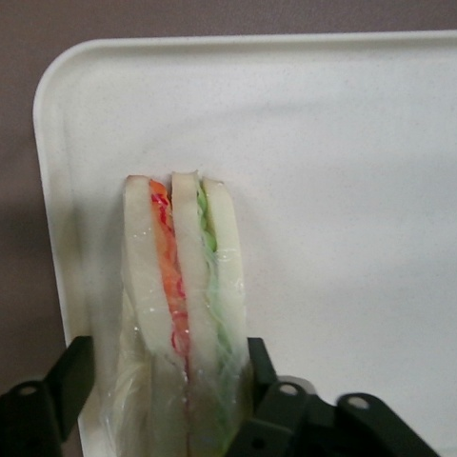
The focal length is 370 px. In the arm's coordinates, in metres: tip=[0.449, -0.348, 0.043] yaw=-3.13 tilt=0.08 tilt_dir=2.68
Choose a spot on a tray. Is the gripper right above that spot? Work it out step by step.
Tray: at (353, 145)
Spot straight below the gripper: (171, 351)
Error right in the picture: about 0.096 m
Error up in the picture: about 0.090 m
Picture right, in the arm's axes = (cos(yaw), sin(yaw)) = (cos(-3.13), sin(-3.13)) = (-1.000, -0.012)
Picture up, in the arm's axes = (-sin(yaw), cos(yaw)) = (0.012, -1.000)
Move = error right * picture right + error up * picture up = 0.096 * (-1.000, -0.012) + 0.090 * (0.012, -1.000) = (-0.095, -0.091) m
New position = tip + move = (0.449, -0.348) + (-0.095, -0.091) = (0.354, -0.439) m
Distance to move = sqrt((-0.095)^2 + (-0.091)^2) = 0.132 m
Lined up (within 0.02 m)? 0.132 >= 0.02, so no
